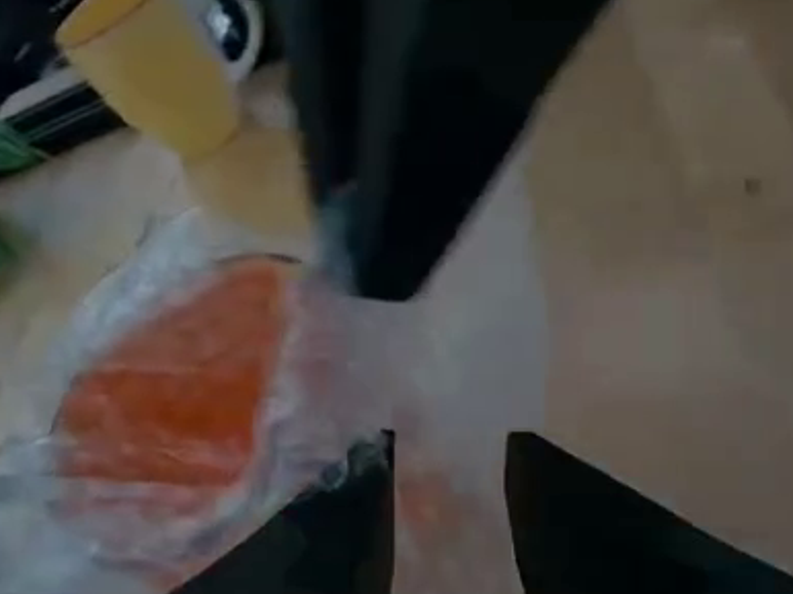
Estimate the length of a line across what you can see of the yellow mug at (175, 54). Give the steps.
Actual span ≈ 10.9 cm
Opposite edges: (85, 0), (233, 89)
Span in pixels = √((233 − 85)² + (89 − 0)²) = 173 px
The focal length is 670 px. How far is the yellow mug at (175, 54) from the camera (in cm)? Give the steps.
Distance = focal length × actual span / span in pixels = 670 × 10.9 / 173 = 42.2 cm
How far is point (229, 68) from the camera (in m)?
0.44
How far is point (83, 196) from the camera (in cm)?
51.3
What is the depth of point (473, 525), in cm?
22.6
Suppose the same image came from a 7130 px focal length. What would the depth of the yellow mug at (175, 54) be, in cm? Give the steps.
Distance = focal length × actual span / span in pixels = 7130 × 10.9 / 173 = 449.2 cm
